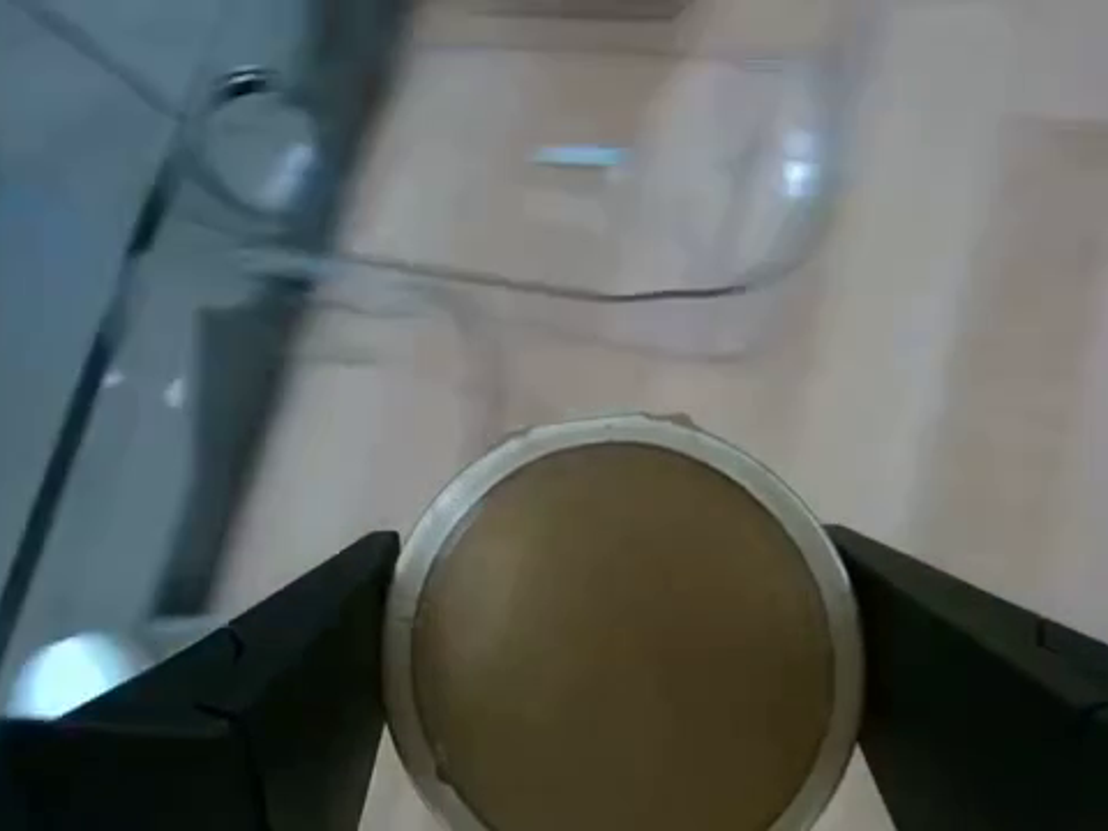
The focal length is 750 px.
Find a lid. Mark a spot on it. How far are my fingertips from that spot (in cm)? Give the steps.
Where the fingertips would meet: at (599, 553), depth ≈ 11.0 cm
Lid: at (624, 654), depth ≈ 8.9 cm
Forward = object depth - fingertip depth = 8.9 - 11.0 = -2.1 cm
Right of the fingertips ≈ 0.1 cm
Down from the fingertips ≈ 0.9 cm
Straight-line distance = sqrt(forward^2 + right^2 + down^2) = sqrt((-2.1)^2 + 0.1^2 + 0.9^2) = 2.3 cm
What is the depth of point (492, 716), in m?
0.09
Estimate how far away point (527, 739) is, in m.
0.09
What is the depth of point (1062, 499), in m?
0.27
